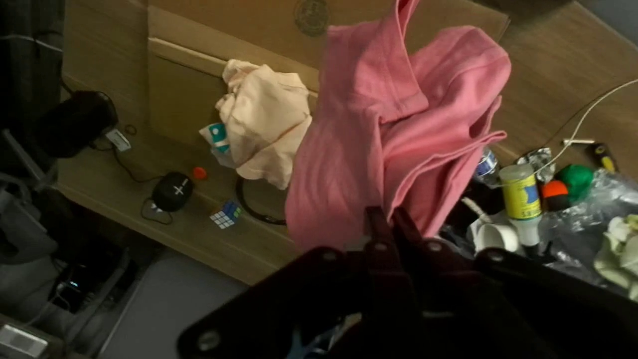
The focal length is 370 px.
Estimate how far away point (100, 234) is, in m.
2.66
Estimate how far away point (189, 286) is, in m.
1.52
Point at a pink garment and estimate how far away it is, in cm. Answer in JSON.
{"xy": [397, 137], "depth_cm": 16.1}
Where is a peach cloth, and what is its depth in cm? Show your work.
Position in the image: (264, 111)
Edges: (244, 177), (274, 71)
Span in the image = √((274 − 244)² + (177 − 71)²) = 110 px
Actual span ≈ 16.3 cm
Depth = focal length × actual span / span in the image = 370 × 16.3 / 110 = 54.8 cm
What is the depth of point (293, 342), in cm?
10.4
